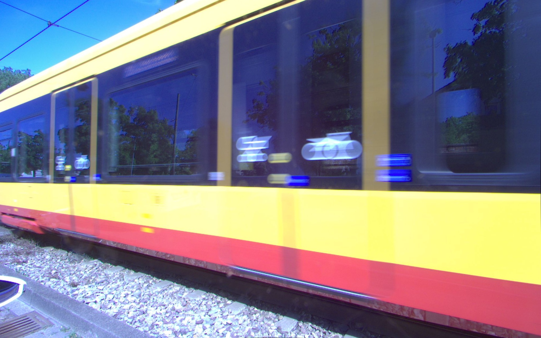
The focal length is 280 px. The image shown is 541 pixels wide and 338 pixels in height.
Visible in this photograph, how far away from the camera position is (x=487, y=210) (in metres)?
1.80

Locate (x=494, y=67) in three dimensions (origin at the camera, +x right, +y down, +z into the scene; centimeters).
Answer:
(145, -67, 180)

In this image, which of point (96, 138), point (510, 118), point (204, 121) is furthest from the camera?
point (96, 138)

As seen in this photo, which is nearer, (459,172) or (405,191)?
(459,172)

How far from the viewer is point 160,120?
3.38 metres

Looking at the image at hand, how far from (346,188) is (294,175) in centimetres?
46

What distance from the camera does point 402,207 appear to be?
2.07 metres

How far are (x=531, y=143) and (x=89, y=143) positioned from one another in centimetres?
606

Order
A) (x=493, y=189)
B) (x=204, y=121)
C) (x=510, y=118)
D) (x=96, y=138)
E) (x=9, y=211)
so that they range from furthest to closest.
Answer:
(x=9, y=211) → (x=96, y=138) → (x=204, y=121) → (x=493, y=189) → (x=510, y=118)

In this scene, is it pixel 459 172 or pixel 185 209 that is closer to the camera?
pixel 459 172

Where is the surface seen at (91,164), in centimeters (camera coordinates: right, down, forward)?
(-333, -17, 514)

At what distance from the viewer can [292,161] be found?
7.85ft

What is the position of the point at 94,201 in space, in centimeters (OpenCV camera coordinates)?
(-267, 39, 419)

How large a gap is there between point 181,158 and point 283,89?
1528mm

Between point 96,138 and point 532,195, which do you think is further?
point 96,138

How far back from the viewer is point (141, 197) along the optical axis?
3540 millimetres

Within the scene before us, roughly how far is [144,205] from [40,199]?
333cm

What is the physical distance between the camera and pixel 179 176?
10.2 ft

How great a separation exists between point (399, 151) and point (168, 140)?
2.65m

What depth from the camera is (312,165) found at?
7.83ft

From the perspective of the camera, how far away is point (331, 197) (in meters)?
2.21

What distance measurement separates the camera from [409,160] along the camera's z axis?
207 cm

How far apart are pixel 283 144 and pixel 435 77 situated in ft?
3.98
